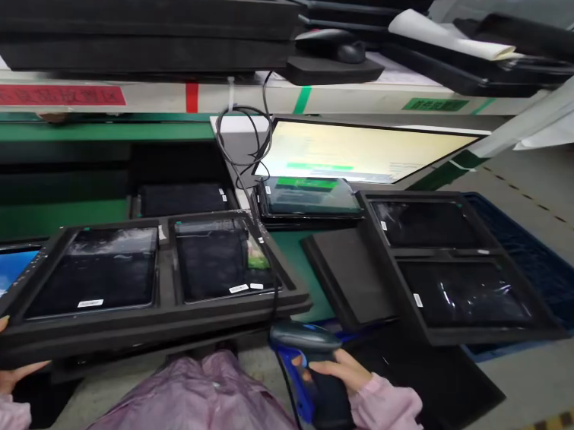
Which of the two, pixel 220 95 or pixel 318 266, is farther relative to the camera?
pixel 318 266

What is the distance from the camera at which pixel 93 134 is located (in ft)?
2.421

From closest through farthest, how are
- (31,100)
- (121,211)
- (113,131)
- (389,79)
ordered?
(31,100) < (389,79) < (121,211) < (113,131)

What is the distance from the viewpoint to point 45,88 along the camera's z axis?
8.04 inches

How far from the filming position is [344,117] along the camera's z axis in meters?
0.464

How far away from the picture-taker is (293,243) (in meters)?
0.698

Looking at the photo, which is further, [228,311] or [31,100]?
[228,311]

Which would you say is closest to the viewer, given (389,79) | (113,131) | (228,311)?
(228,311)

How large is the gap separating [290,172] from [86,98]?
1.604 feet

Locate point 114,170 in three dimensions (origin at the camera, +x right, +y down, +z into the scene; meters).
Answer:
(-0.535, -0.182, 0.642)

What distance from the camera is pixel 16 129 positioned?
662 mm

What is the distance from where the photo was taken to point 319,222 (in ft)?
2.157

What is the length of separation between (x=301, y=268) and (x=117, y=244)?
1.115 meters

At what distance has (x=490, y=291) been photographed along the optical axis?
671 mm

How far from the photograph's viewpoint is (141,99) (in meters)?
0.257

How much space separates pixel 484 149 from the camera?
640 millimetres

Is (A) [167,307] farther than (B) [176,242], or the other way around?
(B) [176,242]

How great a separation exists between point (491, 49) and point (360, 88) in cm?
17.3

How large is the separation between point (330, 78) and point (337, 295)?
56.5 cm

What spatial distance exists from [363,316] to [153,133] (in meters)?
1.004

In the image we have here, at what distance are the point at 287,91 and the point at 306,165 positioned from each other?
0.339 m

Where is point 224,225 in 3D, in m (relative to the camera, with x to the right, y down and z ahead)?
(-0.147, 0.032, 0.544)

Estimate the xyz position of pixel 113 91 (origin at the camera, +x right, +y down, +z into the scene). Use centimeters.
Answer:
(-20.4, -19.5, 23.5)
